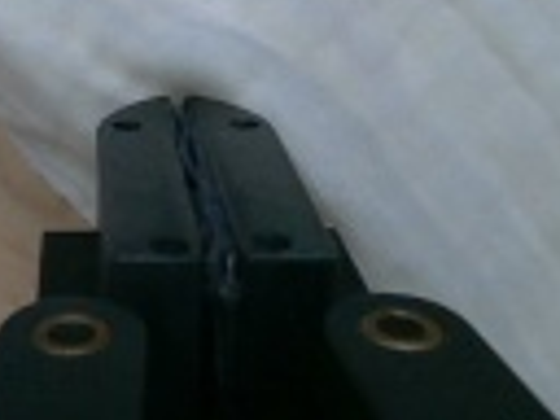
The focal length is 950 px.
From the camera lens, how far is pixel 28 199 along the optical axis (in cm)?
10.9

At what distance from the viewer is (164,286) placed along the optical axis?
0.074 metres

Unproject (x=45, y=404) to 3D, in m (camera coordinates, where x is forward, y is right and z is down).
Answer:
(0.061, -0.015, 0.012)

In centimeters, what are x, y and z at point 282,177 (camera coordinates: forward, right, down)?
(8.5, 0.0, -0.3)

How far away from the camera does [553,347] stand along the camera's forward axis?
0.098 meters

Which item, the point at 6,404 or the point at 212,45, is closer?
the point at 6,404

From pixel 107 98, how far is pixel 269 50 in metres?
0.019

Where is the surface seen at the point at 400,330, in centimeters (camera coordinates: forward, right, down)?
(7.5, 0.8, 0.9)

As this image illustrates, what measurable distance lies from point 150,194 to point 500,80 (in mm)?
42

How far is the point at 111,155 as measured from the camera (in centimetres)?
8.7

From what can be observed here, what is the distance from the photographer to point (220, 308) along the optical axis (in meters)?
0.076

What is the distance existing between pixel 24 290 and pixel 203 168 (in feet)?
0.118

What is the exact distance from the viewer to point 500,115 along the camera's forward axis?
10.3 cm

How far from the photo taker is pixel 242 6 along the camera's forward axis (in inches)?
4.24

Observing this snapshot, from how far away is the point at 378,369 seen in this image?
0.069 metres

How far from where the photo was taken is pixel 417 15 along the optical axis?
0.351ft

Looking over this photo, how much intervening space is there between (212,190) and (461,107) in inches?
1.24
